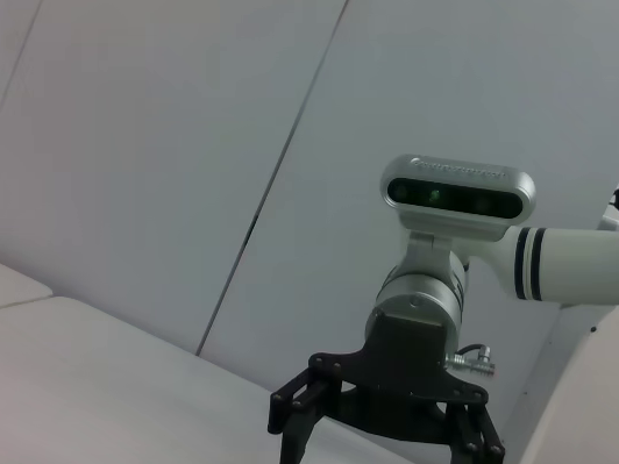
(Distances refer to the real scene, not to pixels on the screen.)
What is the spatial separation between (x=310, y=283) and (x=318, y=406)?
17.52 inches

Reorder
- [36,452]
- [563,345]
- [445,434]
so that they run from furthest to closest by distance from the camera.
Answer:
[563,345]
[36,452]
[445,434]

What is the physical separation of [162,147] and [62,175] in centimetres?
13.8

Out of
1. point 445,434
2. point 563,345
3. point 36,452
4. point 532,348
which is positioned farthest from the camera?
point 563,345

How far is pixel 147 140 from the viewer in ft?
2.943

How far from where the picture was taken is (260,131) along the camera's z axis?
2.884 ft

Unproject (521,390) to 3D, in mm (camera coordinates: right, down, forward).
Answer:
(252, 189, 859)

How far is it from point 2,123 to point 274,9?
38.2 cm

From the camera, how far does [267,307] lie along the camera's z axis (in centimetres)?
88.8

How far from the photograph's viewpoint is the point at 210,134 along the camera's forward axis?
34.92 inches

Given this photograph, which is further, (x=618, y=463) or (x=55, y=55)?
(x=618, y=463)

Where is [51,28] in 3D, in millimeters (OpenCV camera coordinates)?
(-330, -261, 905)

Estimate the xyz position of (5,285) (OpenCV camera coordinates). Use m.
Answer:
(-0.364, 0.064, 0.844)

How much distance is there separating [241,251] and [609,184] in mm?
440

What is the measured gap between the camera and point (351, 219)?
0.870 metres

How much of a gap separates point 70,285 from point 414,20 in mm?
546

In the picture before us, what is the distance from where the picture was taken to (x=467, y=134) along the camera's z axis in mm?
847

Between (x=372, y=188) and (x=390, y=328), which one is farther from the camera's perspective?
(x=372, y=188)

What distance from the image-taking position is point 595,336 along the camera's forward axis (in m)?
2.339

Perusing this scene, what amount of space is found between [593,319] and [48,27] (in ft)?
6.464

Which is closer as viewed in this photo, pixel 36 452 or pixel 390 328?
pixel 390 328

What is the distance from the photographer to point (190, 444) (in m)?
0.644

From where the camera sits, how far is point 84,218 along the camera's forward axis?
911 mm
